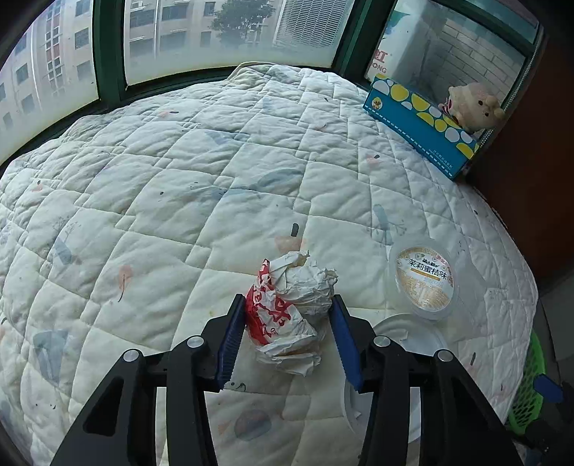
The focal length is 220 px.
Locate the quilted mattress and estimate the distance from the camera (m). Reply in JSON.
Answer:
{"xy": [178, 186], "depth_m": 0.180}

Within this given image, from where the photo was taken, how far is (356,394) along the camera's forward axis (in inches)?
4.40

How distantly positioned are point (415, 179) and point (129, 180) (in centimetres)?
34.4

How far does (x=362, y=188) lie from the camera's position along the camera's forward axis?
22.7 cm

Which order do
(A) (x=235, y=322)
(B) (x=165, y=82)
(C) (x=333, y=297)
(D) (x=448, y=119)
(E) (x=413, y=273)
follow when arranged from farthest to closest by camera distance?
(B) (x=165, y=82), (D) (x=448, y=119), (E) (x=413, y=273), (C) (x=333, y=297), (A) (x=235, y=322)

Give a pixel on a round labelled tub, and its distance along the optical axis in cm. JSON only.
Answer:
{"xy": [423, 282], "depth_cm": 13.7}

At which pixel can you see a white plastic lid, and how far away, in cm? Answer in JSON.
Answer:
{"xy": [407, 335], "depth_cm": 13.8}

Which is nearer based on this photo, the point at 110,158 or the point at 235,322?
the point at 235,322

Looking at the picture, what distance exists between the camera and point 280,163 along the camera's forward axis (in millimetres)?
223

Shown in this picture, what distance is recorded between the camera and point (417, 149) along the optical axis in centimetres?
33.0

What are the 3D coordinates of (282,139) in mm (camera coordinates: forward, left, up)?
(251, 5, 112)

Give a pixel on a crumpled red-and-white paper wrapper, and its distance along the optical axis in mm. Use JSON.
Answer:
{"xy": [290, 309], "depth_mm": 101}

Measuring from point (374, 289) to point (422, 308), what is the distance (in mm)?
45

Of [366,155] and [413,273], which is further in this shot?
[366,155]

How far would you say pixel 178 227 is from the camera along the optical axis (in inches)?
6.21

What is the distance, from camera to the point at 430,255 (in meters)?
0.15

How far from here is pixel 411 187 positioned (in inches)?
10.01

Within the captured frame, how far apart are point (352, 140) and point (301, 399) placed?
0.31 metres

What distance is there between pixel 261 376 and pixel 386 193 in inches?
8.60

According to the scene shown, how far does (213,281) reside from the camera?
0.14 m

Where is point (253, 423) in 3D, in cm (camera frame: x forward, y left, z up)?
(9.3, 1.9, -10.9)
